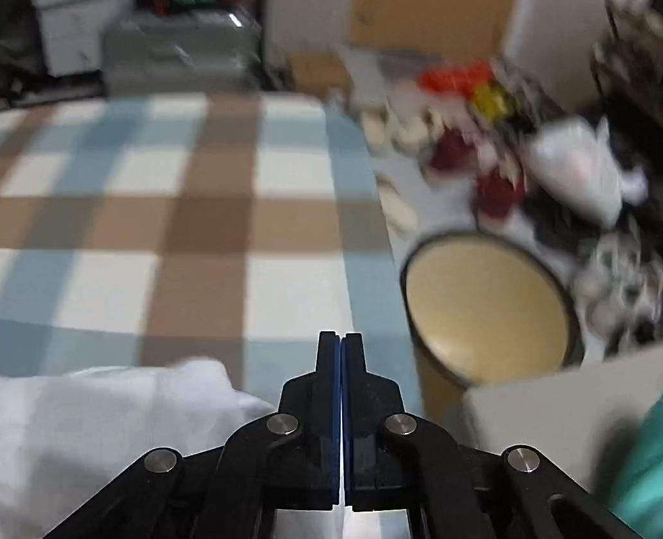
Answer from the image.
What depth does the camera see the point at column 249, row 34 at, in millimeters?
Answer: About 1016mm from the camera.
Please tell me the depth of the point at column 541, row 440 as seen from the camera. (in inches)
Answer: About 5.8in.
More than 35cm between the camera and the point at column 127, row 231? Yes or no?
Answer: No
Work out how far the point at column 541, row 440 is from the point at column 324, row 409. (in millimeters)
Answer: ~120mm
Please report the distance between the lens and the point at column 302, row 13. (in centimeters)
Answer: It's about 111.0cm away.
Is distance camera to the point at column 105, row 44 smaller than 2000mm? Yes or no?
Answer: Yes
